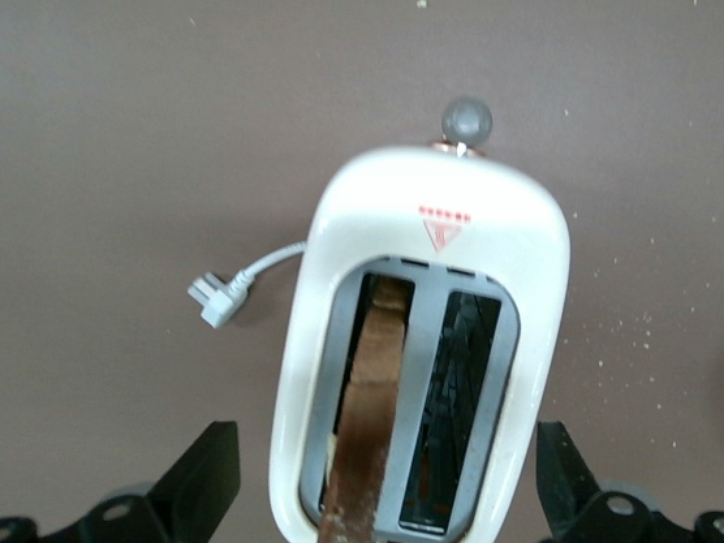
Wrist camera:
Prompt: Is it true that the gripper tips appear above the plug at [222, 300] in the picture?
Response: No

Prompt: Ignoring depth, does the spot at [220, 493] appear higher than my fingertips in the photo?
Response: No

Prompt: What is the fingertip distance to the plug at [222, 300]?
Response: Around 25.6 cm

